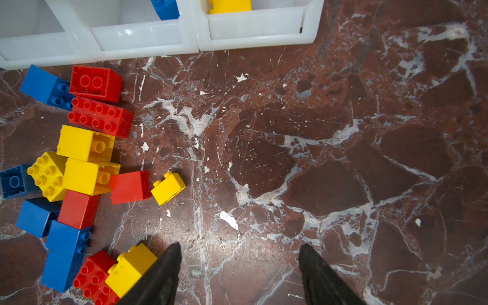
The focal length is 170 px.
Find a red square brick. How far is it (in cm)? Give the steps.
Location: (130, 187)
Edges: (127, 173), (132, 201)
Apparent size = √((132 - 127)² + (201 - 173)²) = 28 px
True size ≈ 3.2 cm
Distance = focal length · true size / apparent size = 170 · 3.2 / 28 = 19.4 cm
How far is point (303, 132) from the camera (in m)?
0.197
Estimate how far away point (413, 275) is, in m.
0.180
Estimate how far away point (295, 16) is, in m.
0.162
